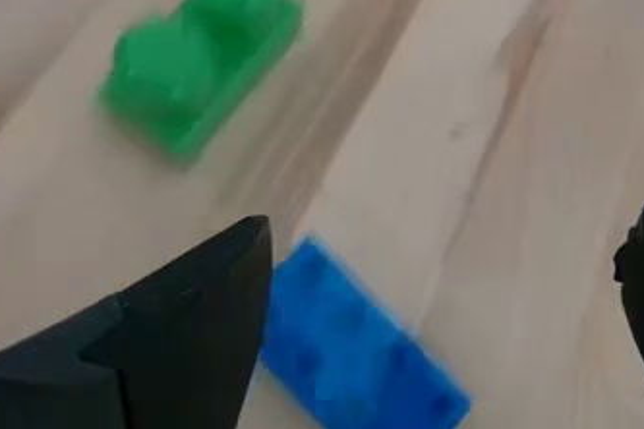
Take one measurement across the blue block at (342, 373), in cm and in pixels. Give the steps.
Actual size ≈ 2.9 cm
Endpoints: (306, 409), (393, 324)
Apparent size = √((393 − 306)² + (409 − 324)²) = 122 px
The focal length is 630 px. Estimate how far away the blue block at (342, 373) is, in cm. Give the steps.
Distance = focal length × actual size / apparent size = 630 × 2.9 / 122 = 15.0 cm
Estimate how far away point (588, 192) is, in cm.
20.9
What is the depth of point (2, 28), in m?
0.192
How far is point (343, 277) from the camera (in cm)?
16.4
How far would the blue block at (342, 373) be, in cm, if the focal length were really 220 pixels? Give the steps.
Distance = focal length × actual size / apparent size = 220 × 2.9 / 122 = 5.2 cm
